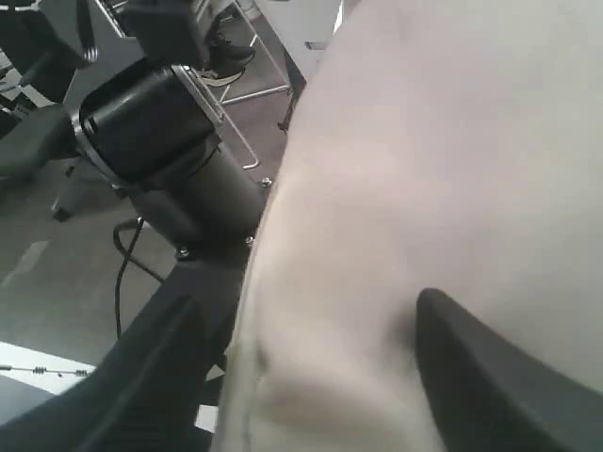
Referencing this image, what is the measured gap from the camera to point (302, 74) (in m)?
1.73

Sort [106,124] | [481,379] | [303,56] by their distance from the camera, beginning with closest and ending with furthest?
[481,379], [106,124], [303,56]

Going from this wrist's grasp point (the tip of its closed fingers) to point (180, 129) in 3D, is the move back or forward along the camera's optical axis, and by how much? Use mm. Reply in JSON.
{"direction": "forward", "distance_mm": 270}

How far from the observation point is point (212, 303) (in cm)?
41.5

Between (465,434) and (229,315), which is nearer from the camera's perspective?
(465,434)

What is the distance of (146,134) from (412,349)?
316mm

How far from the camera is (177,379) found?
3.90 inches

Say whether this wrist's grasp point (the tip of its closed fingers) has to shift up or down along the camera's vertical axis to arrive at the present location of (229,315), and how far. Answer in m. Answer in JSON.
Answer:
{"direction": "down", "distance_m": 0.060}

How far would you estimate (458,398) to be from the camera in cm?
9.2

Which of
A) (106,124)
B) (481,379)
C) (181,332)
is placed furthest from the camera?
(106,124)

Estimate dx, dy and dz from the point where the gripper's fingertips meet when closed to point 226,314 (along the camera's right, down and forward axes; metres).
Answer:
(-0.065, 0.058, 0.281)

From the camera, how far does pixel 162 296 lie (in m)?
0.45

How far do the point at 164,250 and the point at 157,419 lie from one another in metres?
0.42

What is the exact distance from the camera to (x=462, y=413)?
9.1 cm

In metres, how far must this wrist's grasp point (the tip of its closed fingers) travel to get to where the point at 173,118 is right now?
0.30

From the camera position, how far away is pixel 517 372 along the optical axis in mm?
78

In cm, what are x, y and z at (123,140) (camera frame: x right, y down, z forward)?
(-14.2, -5.3, 37.4)

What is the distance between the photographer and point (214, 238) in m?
0.45

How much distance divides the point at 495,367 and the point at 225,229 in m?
0.38

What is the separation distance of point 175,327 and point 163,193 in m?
0.33

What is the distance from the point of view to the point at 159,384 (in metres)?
0.09

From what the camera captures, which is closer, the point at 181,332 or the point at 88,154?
the point at 181,332

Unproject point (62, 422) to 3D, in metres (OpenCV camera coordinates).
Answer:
(-0.034, 0.031, 0.068)

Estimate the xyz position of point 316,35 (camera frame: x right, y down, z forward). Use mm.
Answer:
(52, -581, 1571)

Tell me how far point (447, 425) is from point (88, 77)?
1.248ft

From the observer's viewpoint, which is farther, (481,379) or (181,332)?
(181,332)

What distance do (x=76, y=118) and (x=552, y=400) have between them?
38.3 centimetres
